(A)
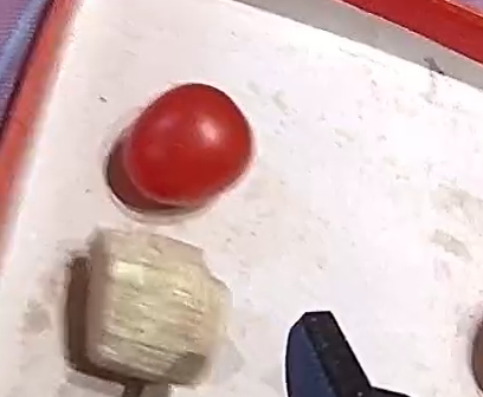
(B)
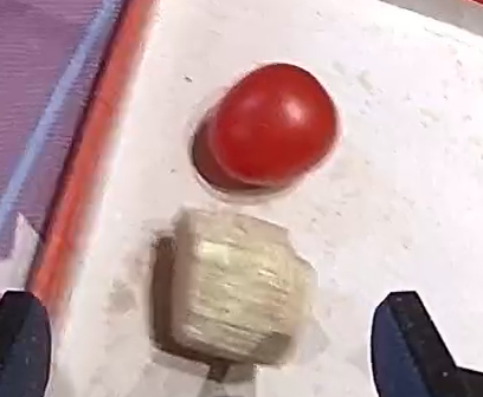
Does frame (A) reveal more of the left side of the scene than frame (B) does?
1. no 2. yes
1
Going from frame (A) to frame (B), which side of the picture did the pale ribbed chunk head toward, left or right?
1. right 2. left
1
